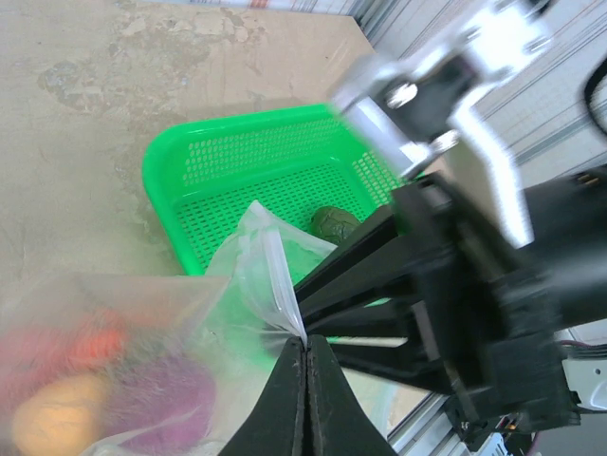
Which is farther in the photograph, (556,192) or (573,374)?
(573,374)

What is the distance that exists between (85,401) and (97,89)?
0.362 meters

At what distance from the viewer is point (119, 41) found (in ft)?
1.668

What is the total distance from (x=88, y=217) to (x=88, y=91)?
0.563 ft

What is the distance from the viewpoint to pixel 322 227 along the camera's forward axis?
1.578 ft

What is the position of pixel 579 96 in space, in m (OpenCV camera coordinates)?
(0.481, -0.221, 0.628)

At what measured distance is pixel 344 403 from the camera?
65 mm

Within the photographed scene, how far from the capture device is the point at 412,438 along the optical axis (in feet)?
1.526

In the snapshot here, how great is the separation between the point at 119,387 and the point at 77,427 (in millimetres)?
38

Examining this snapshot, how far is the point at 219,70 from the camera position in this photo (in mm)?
574

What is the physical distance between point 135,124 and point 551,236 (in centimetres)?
46.7

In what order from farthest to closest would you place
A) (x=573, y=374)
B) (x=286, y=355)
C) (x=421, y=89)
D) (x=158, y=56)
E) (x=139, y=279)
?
(x=158, y=56) → (x=573, y=374) → (x=139, y=279) → (x=421, y=89) → (x=286, y=355)

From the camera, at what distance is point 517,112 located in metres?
0.706

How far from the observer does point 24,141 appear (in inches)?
15.47

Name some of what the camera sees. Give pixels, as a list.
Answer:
- zipper [279, 280]

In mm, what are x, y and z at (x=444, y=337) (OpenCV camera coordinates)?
(52, 40, 132)

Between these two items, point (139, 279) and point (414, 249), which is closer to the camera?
point (414, 249)

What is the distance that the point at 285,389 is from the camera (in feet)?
0.225
